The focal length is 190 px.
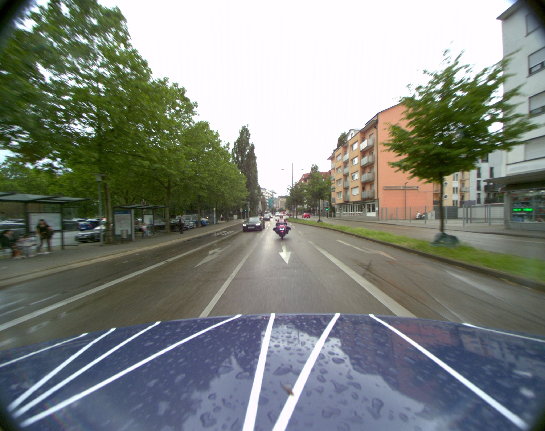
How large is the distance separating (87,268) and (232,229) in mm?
17211

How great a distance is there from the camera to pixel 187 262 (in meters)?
7.60

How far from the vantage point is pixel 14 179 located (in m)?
44.1

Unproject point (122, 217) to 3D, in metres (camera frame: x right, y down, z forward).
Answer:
(-10.86, 0.02, 13.81)

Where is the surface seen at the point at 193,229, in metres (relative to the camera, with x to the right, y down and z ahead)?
(-10.44, 1.52, 24.97)

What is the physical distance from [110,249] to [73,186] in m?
20.3

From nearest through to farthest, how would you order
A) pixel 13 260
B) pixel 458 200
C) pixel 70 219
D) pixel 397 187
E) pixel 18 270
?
pixel 18 270
pixel 13 260
pixel 70 219
pixel 397 187
pixel 458 200

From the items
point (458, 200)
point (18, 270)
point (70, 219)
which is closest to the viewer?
point (18, 270)

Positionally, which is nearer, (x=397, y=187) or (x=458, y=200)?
(x=397, y=187)

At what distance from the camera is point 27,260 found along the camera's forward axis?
858cm

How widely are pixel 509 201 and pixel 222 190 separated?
27.0m

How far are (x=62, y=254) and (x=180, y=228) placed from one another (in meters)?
8.86

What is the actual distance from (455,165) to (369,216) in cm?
3019

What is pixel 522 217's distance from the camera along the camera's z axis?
14524 millimetres

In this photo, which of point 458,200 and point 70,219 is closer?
point 70,219

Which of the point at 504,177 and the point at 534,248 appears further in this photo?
the point at 504,177

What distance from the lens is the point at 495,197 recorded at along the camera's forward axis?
3713 centimetres

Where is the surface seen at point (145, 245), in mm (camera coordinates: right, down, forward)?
(-8138, 1728, 12134)

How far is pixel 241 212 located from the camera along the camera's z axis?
2388 inches

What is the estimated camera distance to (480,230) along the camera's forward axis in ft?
49.8

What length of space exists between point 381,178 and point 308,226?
1764cm

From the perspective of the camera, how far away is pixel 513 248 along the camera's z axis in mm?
7991

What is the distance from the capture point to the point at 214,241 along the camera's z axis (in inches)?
538
